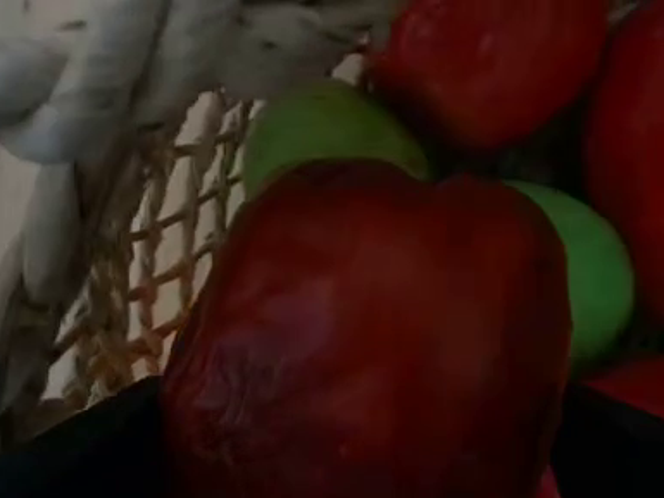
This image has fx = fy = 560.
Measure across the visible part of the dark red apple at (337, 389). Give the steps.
True size ≈ 6.6 cm
Opposite edges: (163, 386), (563, 393)
Apparent size = √((563 − 163)² + (393 − 386)²) = 400 px
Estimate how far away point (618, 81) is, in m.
0.19
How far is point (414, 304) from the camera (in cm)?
7.8
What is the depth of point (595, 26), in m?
0.18
